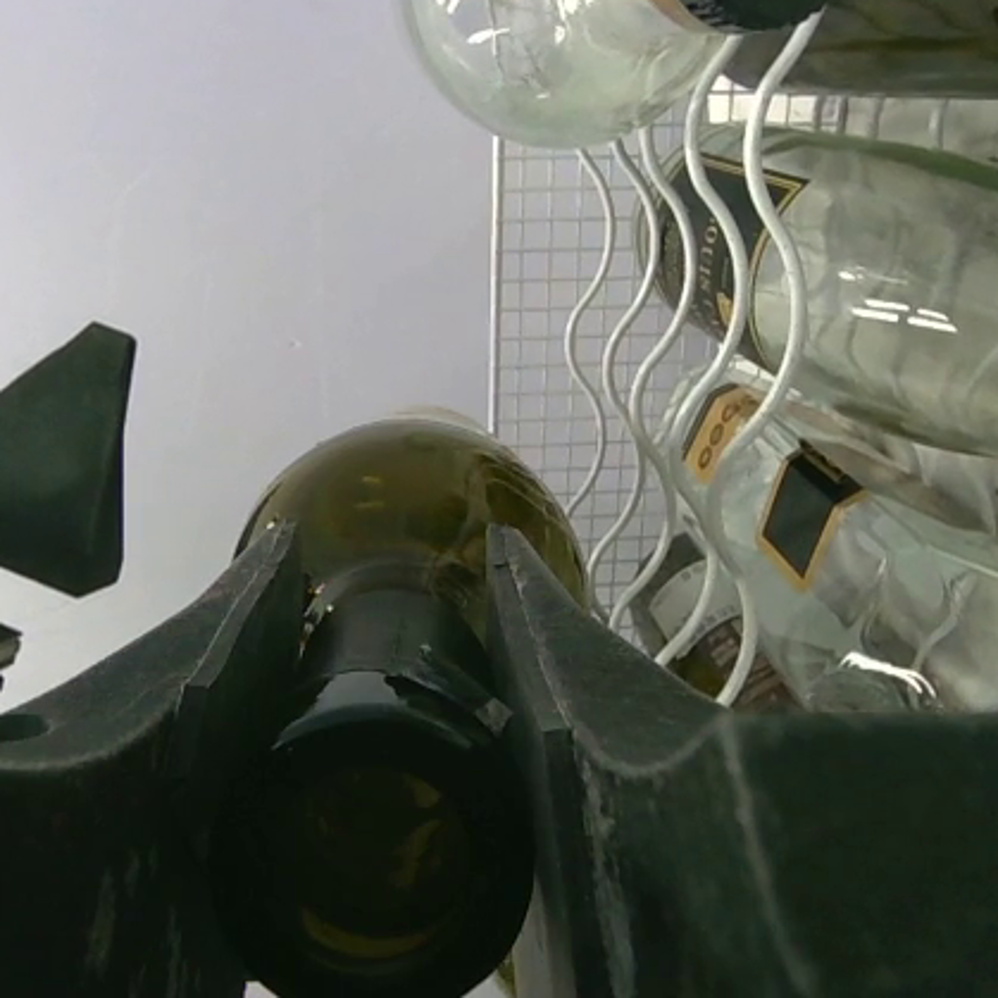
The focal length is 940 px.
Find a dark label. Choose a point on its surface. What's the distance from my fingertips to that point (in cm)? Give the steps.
Where the fingertips would meet: pixel (399, 556), depth ≈ 14.9 cm
Dark label: pixel (813, 491), depth ≈ 30.1 cm
Forward = object depth - fingertip depth = 30.1 - 14.9 = 15.2 cm
Right of the fingertips ≈ 12.8 cm
Down from the fingertips ≈ -0.1 cm
Total distance = sqrt(forward^2 + right^2 + down^2) = sqrt(15.2^2 + 12.8^2 + (-0.1)^2) = 19.9 cm
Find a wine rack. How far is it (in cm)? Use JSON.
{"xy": [558, 225], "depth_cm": 40.6}
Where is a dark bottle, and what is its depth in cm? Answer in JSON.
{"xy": [372, 856], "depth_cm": 8.9}
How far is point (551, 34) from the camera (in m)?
0.210
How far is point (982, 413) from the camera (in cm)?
23.3
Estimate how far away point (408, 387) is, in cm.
58.3
